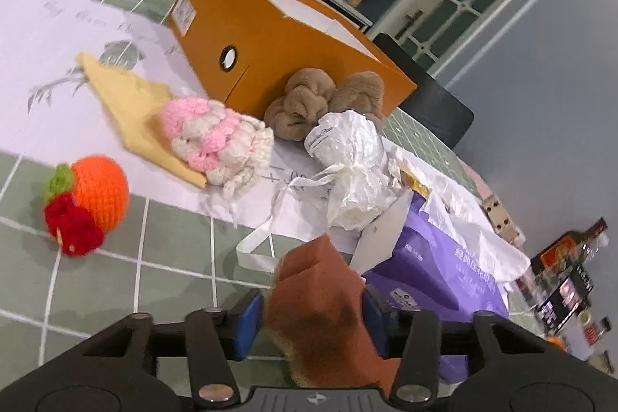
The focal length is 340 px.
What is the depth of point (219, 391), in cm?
6.1
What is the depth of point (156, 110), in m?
0.243
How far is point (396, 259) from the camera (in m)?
0.212
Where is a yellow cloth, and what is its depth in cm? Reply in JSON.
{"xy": [133, 100], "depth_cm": 23.3}
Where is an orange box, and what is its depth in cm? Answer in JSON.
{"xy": [245, 30], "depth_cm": 27.1}
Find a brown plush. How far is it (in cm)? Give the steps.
Position in the image: (293, 114)
Edge pixels: (284, 92), (319, 118)
Size in the image = sqrt((319 - 284)**2 + (118 - 92)**2) = 44 px
Actual size ~ 4.0 cm
Distance from the camera = focal length * actual size / size in the image = 340 * 4.0 / 44 = 30.9 cm
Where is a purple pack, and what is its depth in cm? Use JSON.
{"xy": [430, 272], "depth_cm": 21.5}
